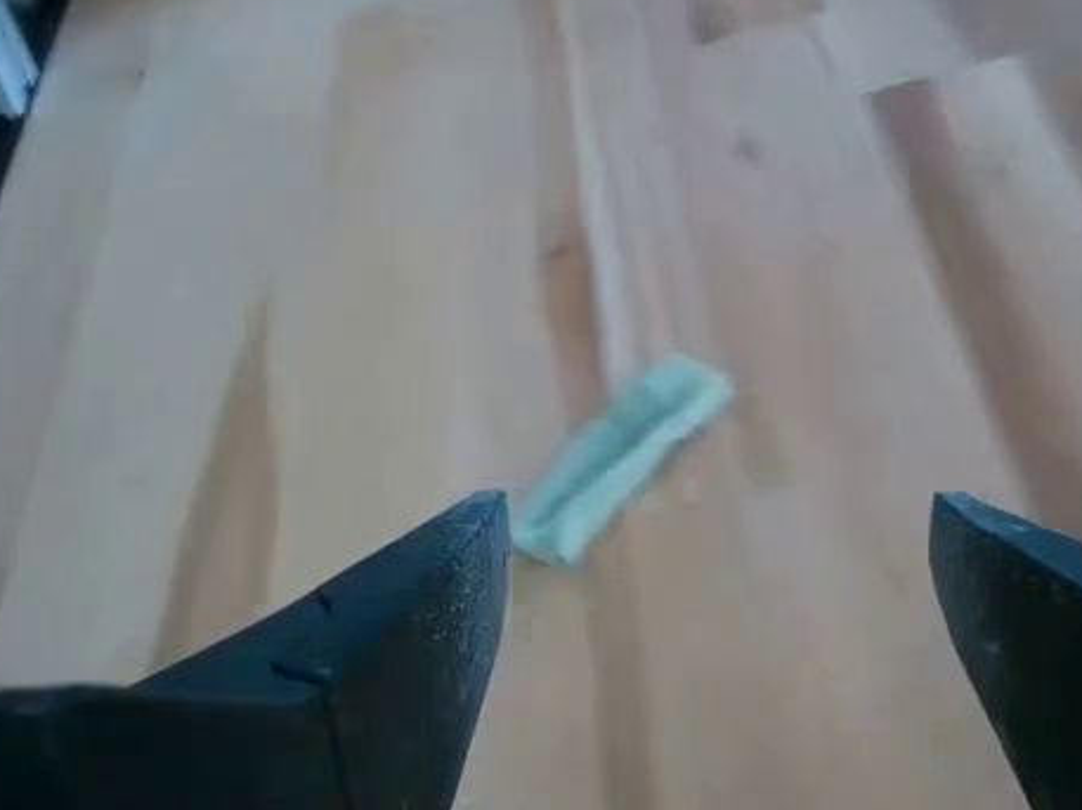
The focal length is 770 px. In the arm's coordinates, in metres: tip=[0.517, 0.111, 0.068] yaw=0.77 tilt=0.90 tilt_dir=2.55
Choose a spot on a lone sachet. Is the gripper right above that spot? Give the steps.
Lone sachet: at (624, 456)
Where the gripper would land: (785, 627)
Offset right in the picture ≈ -0.037 m
Offset up in the picture ≈ 0.043 m
Picture right, in the arm's axes = (cos(yaw), sin(yaw)) = (cos(0.77), sin(0.77)) = (0.718, 0.696)
Picture up, in the arm's axes = (-sin(yaw), cos(yaw)) = (-0.696, 0.718)
Move = offset right · picture right + offset up · picture up = -0.037 · (0.718, 0.696) + 0.043 · (-0.696, 0.718) = (-0.056, 0.005) m
New position = tip + move = (0.517, 0.111) + (-0.056, 0.005) = (0.461, 0.116) m
Length of the move = √((-0.056)² + 0.005²) = 0.056 m
Lined up (within 0.02 m)? 0.056 ≥ 0.02, so no
